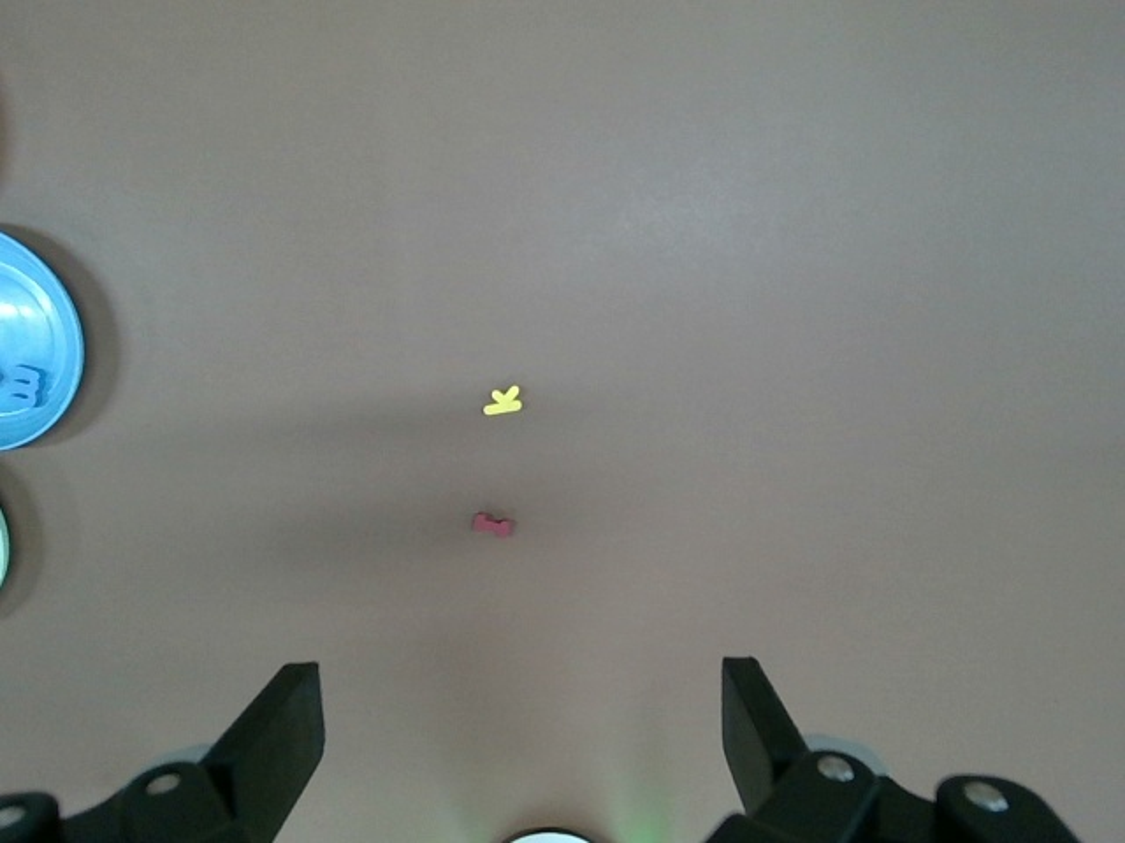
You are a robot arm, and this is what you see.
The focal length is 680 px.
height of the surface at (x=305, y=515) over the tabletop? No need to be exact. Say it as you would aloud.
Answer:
Zero millimetres.
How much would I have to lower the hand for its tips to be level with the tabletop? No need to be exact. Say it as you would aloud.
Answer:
Four hundred fifty millimetres.
